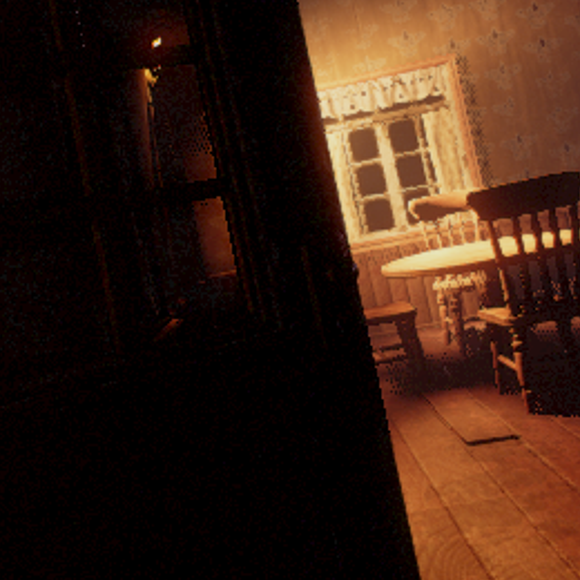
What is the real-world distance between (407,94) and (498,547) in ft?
15.9

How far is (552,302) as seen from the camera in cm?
402

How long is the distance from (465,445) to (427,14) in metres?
4.50

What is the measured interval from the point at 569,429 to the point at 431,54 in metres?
4.17

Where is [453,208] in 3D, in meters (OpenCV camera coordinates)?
(1.30, -0.71, 6.04)

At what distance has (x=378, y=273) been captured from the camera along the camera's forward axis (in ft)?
22.7

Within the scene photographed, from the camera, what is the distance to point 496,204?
3923 millimetres

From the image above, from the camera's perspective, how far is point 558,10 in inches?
266

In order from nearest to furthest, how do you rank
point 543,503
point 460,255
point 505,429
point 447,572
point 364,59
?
point 447,572, point 543,503, point 505,429, point 460,255, point 364,59

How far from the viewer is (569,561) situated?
8.44ft

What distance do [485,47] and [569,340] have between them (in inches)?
136

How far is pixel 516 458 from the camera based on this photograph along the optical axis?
11.5 feet

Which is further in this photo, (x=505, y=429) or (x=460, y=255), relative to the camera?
(x=460, y=255)

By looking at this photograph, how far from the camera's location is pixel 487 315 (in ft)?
14.1

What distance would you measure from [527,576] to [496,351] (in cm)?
207

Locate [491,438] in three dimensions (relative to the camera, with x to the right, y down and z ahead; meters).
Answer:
(0.94, 0.68, 3.74)

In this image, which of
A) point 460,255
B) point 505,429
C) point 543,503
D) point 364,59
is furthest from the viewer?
point 364,59

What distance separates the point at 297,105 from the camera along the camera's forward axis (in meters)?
1.61

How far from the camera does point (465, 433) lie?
3.86 meters

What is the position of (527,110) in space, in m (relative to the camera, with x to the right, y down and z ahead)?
(2.16, -1.72, 6.85)

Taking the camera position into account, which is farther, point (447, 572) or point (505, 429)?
point (505, 429)

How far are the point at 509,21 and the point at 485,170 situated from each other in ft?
4.66
